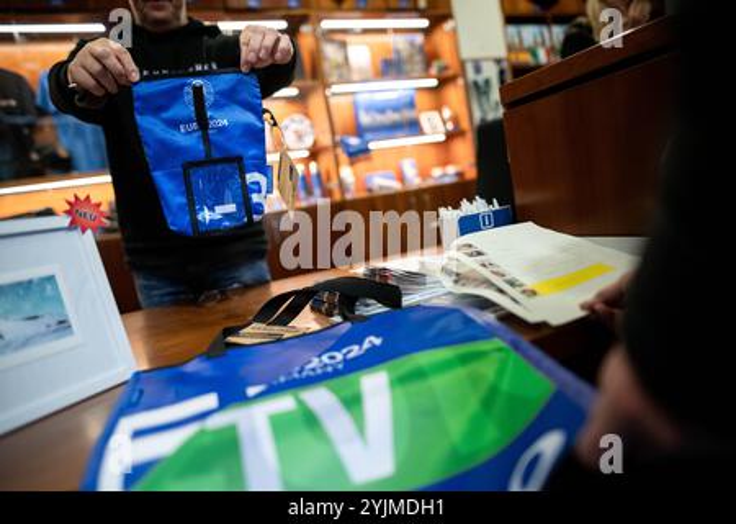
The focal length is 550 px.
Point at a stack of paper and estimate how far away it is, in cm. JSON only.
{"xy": [532, 271], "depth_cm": 76.0}
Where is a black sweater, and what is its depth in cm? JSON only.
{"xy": [131, 151], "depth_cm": 127.9}
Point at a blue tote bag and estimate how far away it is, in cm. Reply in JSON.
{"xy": [205, 148], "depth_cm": 118.1}
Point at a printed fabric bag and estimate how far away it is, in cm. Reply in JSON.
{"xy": [347, 408], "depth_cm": 53.3}
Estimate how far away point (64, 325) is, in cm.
69.2
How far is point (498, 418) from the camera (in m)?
0.508
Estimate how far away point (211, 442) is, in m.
0.511
